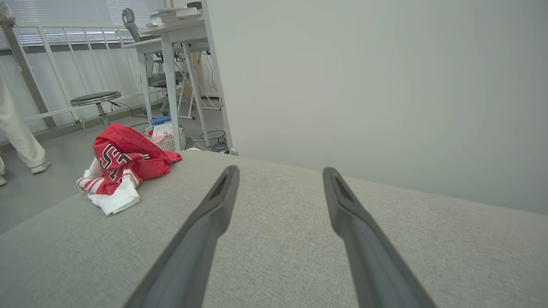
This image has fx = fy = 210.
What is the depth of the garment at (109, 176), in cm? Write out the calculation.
Actual size ≈ 16.2 cm
Edge pixels: (89, 198), (147, 139)
Apparent size = √((147 - 89)² + (198 - 139)²) = 83 px
Distance from the camera = focal length × actual size / apparent size = 210 × 16.2 / 83 = 41.0 cm
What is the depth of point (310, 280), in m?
0.22
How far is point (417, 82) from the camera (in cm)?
46.8
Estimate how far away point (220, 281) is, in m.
0.23
